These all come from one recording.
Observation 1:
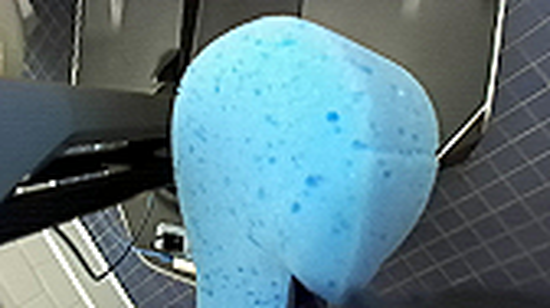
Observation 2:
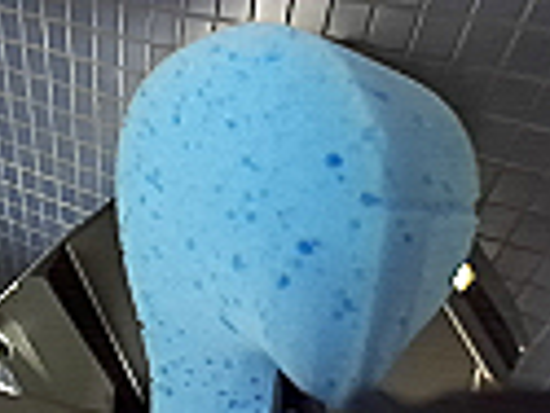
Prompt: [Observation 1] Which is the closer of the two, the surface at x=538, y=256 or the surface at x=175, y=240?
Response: surface at x=175, y=240

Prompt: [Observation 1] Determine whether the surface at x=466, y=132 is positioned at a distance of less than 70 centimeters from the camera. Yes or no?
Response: Yes.

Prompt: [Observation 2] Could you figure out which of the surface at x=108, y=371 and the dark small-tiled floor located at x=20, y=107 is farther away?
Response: dark small-tiled floor located at x=20, y=107

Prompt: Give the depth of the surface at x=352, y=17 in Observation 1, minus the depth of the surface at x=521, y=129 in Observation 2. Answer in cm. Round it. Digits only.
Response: -14

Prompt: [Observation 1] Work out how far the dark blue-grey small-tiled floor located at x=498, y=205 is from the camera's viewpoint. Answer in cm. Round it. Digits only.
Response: 59

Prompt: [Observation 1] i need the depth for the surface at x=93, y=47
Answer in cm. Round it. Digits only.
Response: 50

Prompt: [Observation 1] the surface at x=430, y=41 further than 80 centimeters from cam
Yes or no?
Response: No.

